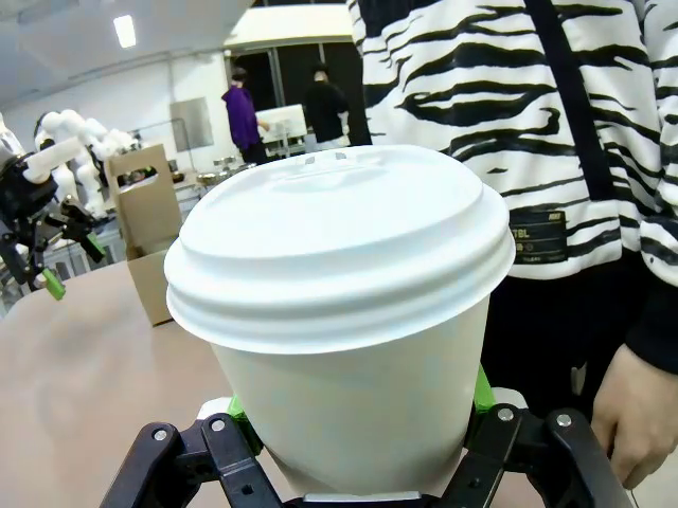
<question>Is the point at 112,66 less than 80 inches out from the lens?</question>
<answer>nope</answer>
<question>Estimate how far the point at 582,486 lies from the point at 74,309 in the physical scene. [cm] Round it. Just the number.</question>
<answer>72</answer>
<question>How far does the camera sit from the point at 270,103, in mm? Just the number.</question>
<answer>6257</answer>
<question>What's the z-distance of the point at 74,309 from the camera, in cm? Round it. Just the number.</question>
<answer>56</answer>
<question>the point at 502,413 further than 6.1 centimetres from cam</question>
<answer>yep</answer>
